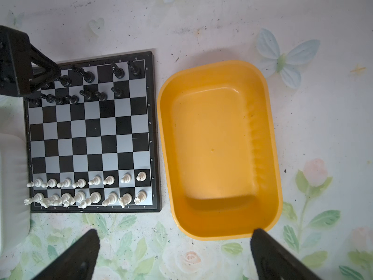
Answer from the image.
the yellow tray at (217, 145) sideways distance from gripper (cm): 8.2 right
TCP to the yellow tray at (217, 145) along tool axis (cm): 20.2
